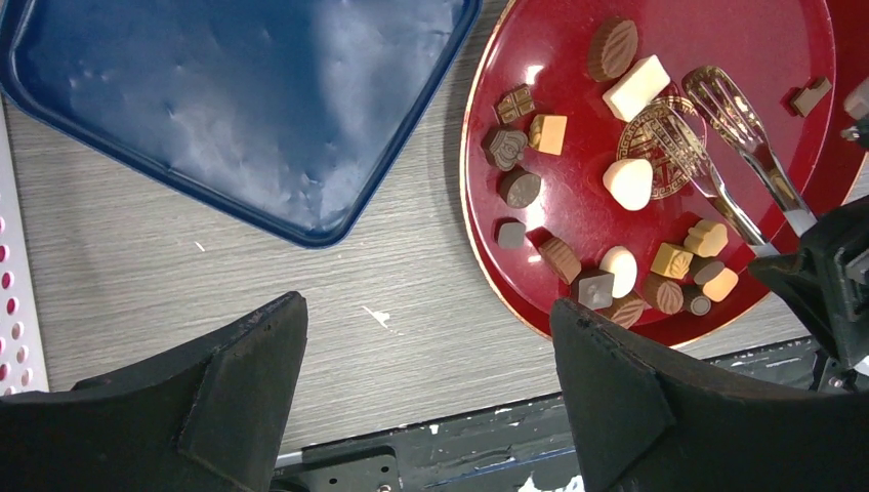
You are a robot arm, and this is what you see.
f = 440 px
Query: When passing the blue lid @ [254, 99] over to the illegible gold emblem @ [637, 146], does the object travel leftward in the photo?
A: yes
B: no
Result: B
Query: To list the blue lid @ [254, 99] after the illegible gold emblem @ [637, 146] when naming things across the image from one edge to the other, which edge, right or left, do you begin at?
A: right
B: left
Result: A
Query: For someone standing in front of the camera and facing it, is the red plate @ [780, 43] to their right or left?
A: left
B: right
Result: A
